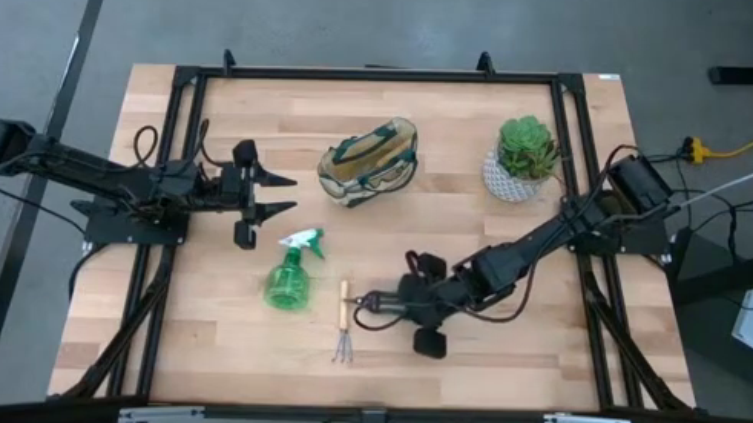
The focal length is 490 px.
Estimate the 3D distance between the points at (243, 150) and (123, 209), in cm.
25.9
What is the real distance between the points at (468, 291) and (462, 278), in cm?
2.3
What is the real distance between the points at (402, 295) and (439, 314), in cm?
10.3
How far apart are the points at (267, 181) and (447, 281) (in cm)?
35.8
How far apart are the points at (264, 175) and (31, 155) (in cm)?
35.5
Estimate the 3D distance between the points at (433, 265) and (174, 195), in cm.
48.3
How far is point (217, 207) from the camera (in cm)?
84.8
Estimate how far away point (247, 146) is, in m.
0.87
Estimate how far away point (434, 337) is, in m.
0.85
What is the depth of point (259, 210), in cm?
83.6
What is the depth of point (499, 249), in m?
0.76
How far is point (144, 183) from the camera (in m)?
0.83
